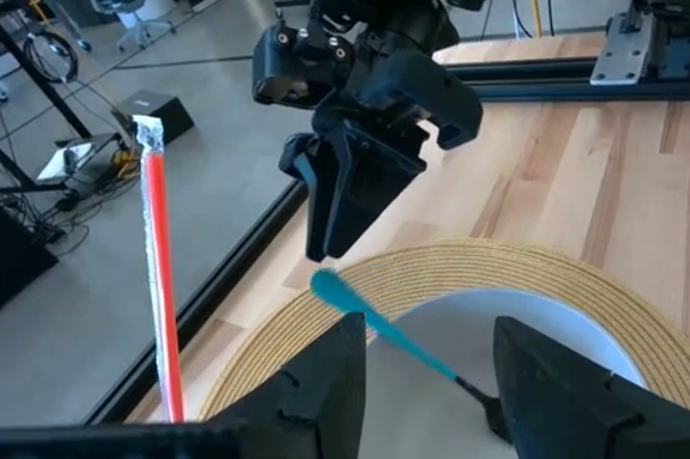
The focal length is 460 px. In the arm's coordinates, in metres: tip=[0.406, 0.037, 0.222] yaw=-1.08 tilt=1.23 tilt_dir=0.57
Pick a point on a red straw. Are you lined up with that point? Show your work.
Red straw: at (158, 265)
Where the gripper would land, going straight down: below the image
Gap right in the image ≈ -0.109 m
Gap up in the image ≈ 0.065 m
Image right, in the arm's axes = (cos(yaw), sin(yaw)) = (cos(-1.08), sin(-1.08)) = (0.471, -0.882)
Image up, in the arm's axes = (-sin(yaw), cos(yaw)) = (0.882, 0.471)
Move = gap right * image right + gap up * image up = -0.109 * (0.471, -0.882) + 0.065 * (0.882, 0.471) = (0.006, 0.127) m
Goal = tip + move = (0.406, 0.037) + (0.006, 0.127) = (0.412, 0.164) m
Distance to move = sqrt(0.006^2 + 0.127^2) = 0.127 m
Lined up (within 0.02 m)? 0.127 >= 0.02, so no
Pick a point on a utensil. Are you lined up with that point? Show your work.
Utensil: at (396, 340)
Where the gripper would land, going straight down: below the image
Gap right in the image ≈ -0.039 m
Gap up in the image ≈ 0.120 m
Image right, in the arm's axes = (cos(yaw), sin(yaw)) = (cos(-1.08), sin(-1.08)) = (0.471, -0.882)
Image up, in the arm's axes = (-sin(yaw), cos(yaw)) = (0.882, 0.471)
Move = gap right * image right + gap up * image up = -0.039 * (0.471, -0.882) + 0.120 * (0.882, 0.471) = (0.087, 0.091) m
Goal = tip + move = (0.406, 0.037) + (0.087, 0.091) = (0.493, 0.128) m
Distance to move = sqrt(0.087^2 + 0.091^2) = 0.126 m
Lined up (within 0.02 m)? 0.126 >= 0.02, so no
